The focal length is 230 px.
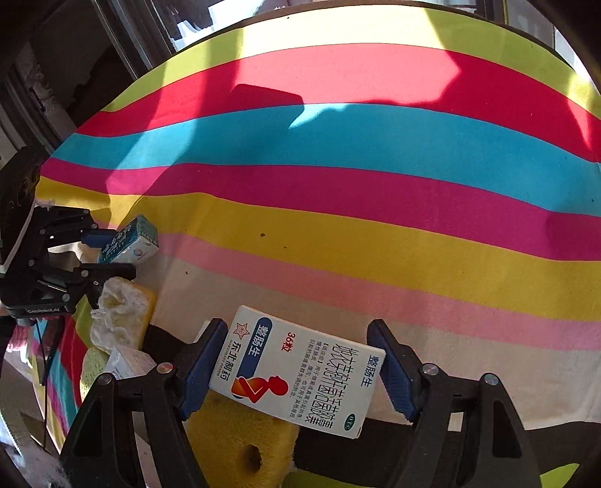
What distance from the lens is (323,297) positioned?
149 millimetres

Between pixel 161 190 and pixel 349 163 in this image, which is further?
pixel 161 190

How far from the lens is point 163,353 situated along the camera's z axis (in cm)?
14.7

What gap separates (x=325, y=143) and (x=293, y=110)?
0.051 m

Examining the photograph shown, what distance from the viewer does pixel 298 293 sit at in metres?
0.155

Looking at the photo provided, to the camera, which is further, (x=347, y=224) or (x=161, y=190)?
(x=161, y=190)

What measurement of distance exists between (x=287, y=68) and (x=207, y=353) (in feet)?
0.828

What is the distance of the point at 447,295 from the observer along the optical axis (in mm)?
127

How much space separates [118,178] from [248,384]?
14.68 inches

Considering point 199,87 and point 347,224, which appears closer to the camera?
point 347,224

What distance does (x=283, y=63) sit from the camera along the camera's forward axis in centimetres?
17.5

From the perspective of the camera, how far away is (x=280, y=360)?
0.285 ft

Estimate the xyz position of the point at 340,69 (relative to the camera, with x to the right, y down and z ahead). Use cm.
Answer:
(4.1, -17.7, 16.1)

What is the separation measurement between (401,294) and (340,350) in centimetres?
7.2

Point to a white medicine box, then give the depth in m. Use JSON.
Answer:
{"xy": [301, 369], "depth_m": 0.084}

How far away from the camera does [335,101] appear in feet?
0.587

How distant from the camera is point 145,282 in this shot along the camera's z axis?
0.194 metres

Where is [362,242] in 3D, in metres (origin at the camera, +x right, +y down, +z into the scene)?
(0.047, -0.011, 0.160)
